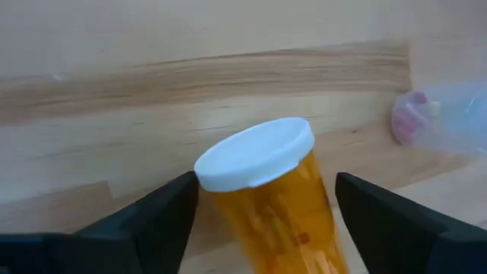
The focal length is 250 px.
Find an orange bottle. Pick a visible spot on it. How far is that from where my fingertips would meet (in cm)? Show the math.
Where the fingertips would meet: pixel (268, 182), depth ≈ 11.0 cm
Orange bottle: pixel (270, 186), depth ≈ 8.4 cm
Forward = object depth - fingertip depth = 8.4 - 11.0 = -2.6 cm
Right of the fingertips ≈ -0.2 cm
Down from the fingertips ≈ -0.3 cm
Straight-line distance = √(forward² + right² + down²) = √((-2.6)² + (-0.2)² + (-0.3)²) = 2.6 cm
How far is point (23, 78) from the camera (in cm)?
8.7
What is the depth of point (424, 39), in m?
0.14
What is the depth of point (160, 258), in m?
0.07
